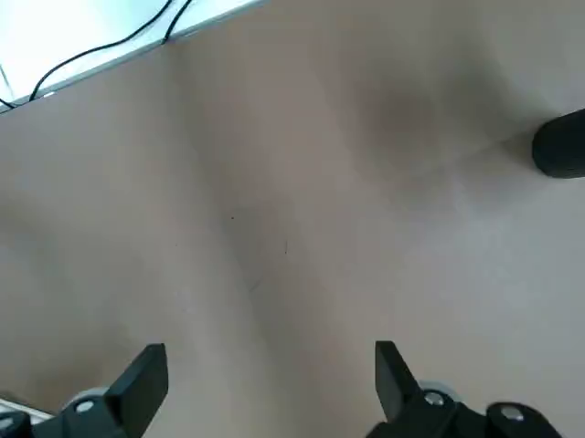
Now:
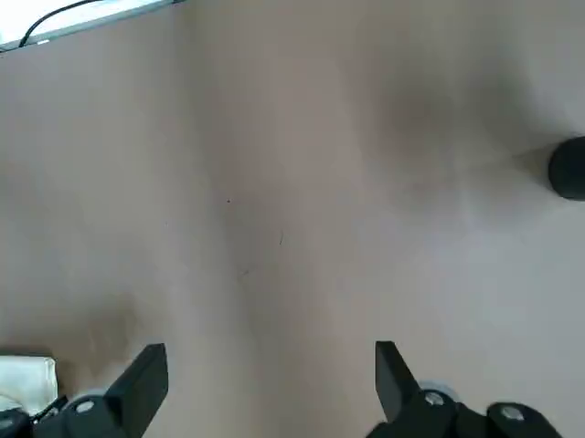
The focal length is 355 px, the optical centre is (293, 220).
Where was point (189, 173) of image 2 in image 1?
[193, 196]
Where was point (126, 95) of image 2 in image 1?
[128, 131]
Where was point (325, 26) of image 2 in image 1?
[304, 46]
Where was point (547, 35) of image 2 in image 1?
[512, 27]
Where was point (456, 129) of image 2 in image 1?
[438, 124]
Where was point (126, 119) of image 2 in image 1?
[130, 153]
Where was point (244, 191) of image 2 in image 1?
[246, 206]
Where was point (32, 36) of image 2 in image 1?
[40, 89]
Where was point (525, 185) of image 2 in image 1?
[512, 170]
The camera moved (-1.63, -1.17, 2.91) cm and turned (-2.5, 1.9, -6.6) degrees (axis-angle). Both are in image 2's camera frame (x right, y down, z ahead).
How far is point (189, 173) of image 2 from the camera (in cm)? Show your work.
Same point in image 1: (193, 196)
Lens distortion: small
Corrected for the turn = (193, 196) rotated by (2.5, -1.9, 6.6) degrees = (184, 168)
Disparity in x = 184 − 189 = -5 px, too small to triangulate
Depth by eye ≈ 54.1 cm
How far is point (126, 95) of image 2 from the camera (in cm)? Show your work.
Same point in image 1: (128, 131)
Lens distortion: small
Corrected for the turn = (128, 131) rotated by (2.5, -1.9, 6.6) degrees = (124, 93)
Disparity in x = 124 − 126 = -2 px, too small to triangulate
Depth by eye ≈ 53.4 cm
